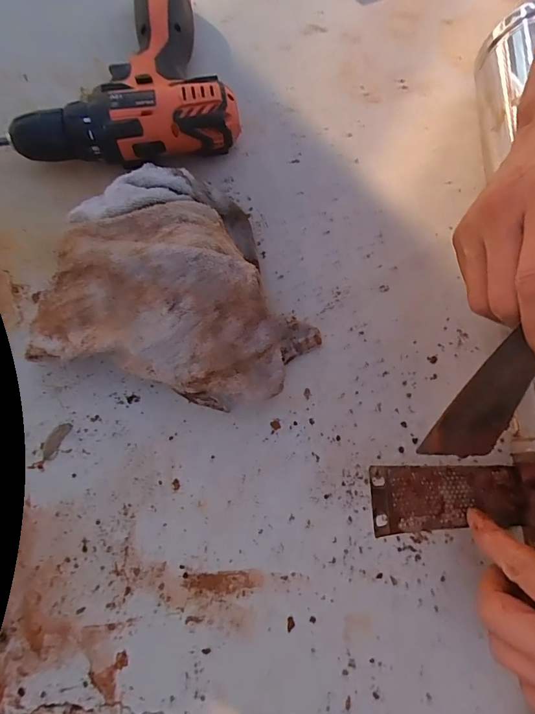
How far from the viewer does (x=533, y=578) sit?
0.214 m

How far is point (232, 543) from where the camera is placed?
0.295 meters

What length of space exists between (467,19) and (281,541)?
540 millimetres

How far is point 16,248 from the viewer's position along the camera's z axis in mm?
347

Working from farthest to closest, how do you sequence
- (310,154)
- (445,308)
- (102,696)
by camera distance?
(310,154)
(445,308)
(102,696)

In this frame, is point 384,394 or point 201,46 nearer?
point 384,394

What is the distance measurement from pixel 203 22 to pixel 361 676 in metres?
0.589

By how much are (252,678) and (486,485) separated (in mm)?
206

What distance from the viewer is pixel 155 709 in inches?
10.60

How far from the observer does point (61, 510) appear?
29.8 cm

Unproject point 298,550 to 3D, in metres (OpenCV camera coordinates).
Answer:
(0.022, 0.141, 0.295)

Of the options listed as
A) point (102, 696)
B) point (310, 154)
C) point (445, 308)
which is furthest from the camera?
point (310, 154)

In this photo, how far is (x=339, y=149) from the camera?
38.0cm

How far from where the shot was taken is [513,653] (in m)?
0.219

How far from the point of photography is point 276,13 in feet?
1.353

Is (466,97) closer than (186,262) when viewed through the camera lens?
No

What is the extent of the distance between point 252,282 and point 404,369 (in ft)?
0.476

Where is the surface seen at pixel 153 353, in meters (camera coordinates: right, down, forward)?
(-0.078, -0.002, 0.280)

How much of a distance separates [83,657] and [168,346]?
22.0cm

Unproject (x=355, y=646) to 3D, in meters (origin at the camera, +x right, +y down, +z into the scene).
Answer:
(0.061, 0.202, 0.282)

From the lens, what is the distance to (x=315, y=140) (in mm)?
381

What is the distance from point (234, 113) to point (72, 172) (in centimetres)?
15.2

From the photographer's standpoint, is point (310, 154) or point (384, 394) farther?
point (310, 154)
